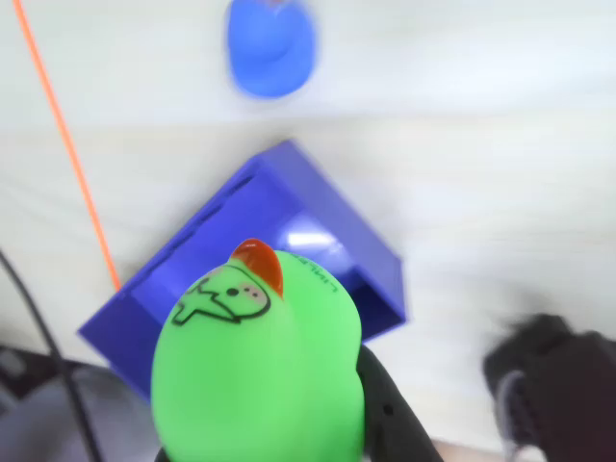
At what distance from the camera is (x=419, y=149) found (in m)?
0.196

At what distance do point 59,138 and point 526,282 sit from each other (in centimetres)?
35.3

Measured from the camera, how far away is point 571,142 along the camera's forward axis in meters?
0.173

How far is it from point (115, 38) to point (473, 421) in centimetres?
36.4

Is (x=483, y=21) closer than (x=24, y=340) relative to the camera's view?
Yes

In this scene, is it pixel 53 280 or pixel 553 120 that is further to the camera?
pixel 53 280

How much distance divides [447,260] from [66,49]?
0.312m

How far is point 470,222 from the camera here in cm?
19.6

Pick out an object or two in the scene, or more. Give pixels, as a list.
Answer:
- open box (288, 206)
- green duck (259, 372)

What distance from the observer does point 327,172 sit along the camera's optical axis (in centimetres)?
21.4

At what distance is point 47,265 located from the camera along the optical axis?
31.7 cm

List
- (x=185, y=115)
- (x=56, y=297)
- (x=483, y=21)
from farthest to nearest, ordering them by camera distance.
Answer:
(x=56, y=297)
(x=185, y=115)
(x=483, y=21)

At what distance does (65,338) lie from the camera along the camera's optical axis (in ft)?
1.118

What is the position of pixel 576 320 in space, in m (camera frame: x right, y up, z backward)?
(0.170, -0.039, -0.191)

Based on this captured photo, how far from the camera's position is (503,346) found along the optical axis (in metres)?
0.207

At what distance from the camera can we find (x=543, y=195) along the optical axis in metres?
0.182

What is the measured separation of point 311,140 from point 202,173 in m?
0.084

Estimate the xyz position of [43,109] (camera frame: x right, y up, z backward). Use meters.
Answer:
(-0.194, 0.117, -0.273)
